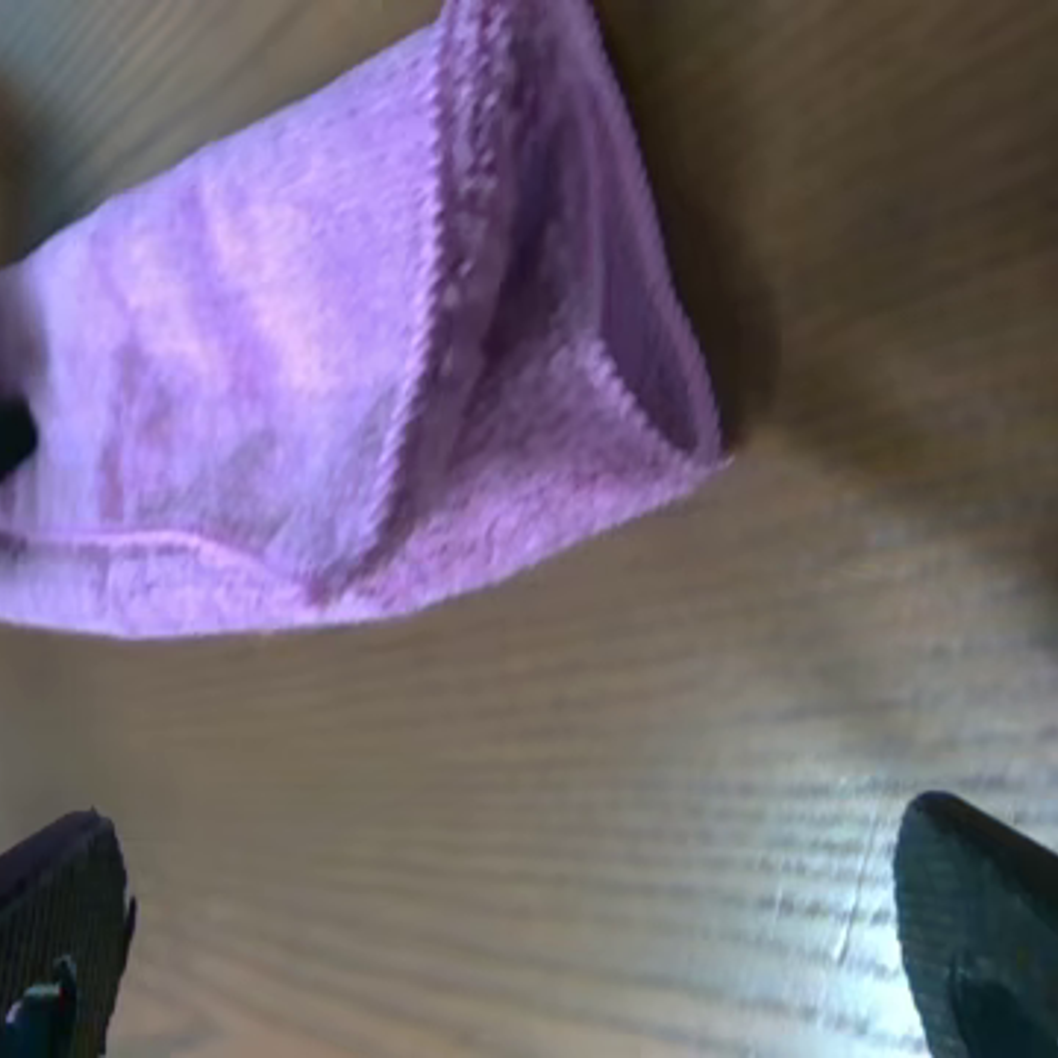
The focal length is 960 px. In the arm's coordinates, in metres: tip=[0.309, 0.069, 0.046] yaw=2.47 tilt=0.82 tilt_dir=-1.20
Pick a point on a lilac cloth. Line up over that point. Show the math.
Lilac cloth: at (345, 351)
Spot straight below the gripper: (768, 752)
Error right in the image ≈ -0.082 m
Error up in the image ≈ 0.064 m
Image right, in the arm's axes = (cos(yaw), sin(yaw)) = (cos(2.47), sin(2.47)) = (-0.783, 0.622)
Image up, in the arm's axes = (-sin(yaw), cos(yaw)) = (-0.622, -0.783)
Move = error right × image right + error up × image up = -0.082 × (-0.783, 0.622) + 0.064 × (-0.622, -0.783) = (0.024, -0.101) m
New position = tip + move = (0.309, 0.069) + (0.024, -0.101) = (0.333, -0.032) m
Length of the move = √(0.024² + (-0.101)²) = 0.104 m
Lined up to begin with (within 0.02 m)? 0.104 ≥ 0.02, so no
